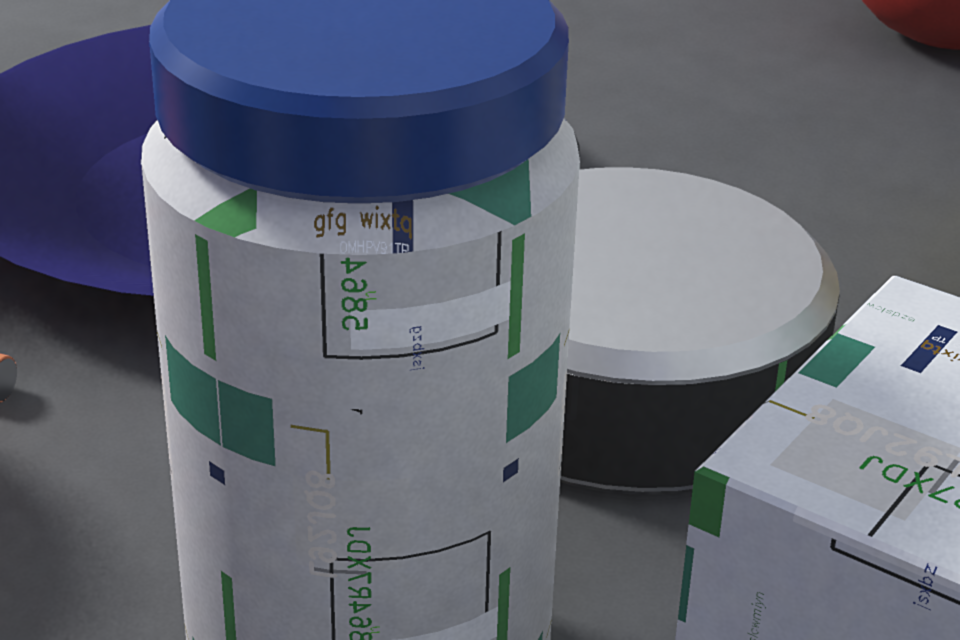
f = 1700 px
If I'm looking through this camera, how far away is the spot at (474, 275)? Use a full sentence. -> From the viewpoint of this photo, the spot at (474, 275) is 224 mm away.
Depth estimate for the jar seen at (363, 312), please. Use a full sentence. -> Along the camera's viewing axis, the jar seen at (363, 312) is 222 mm out.
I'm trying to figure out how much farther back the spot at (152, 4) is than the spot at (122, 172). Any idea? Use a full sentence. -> From the viewpoint, the spot at (152, 4) is farther than the spot at (122, 172) by approximately 108 mm.
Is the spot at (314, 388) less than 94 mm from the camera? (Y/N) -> N
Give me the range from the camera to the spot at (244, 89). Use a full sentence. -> The spot at (244, 89) lies at roughly 212 mm from the camera.
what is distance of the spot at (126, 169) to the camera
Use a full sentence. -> The estimated depth of the spot at (126, 169) from the camera is 452 mm.
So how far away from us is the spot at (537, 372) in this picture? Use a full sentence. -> Seen from the camera, the spot at (537, 372) lies at a depth of 243 mm.
